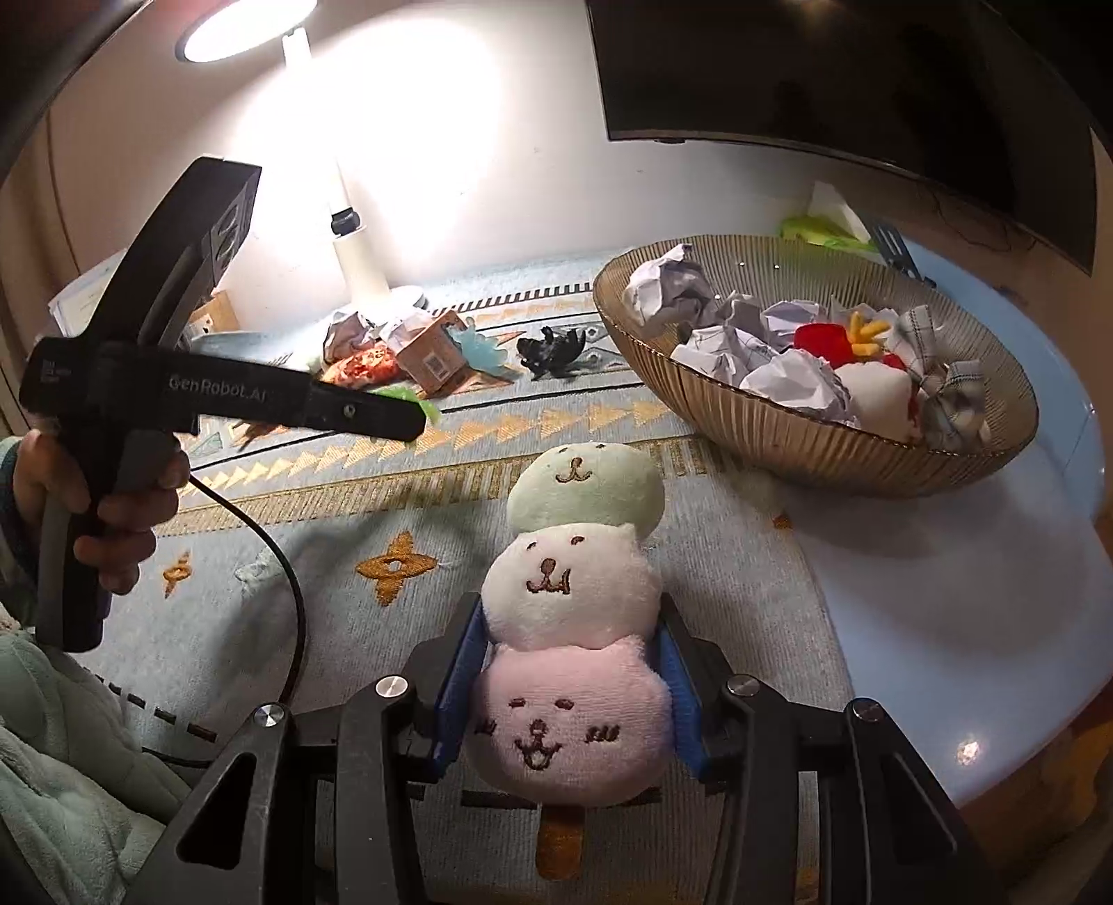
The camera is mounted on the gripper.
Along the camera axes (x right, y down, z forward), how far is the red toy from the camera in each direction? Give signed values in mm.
142, -79, 186
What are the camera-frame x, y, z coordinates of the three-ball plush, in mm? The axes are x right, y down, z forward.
3, 32, 98
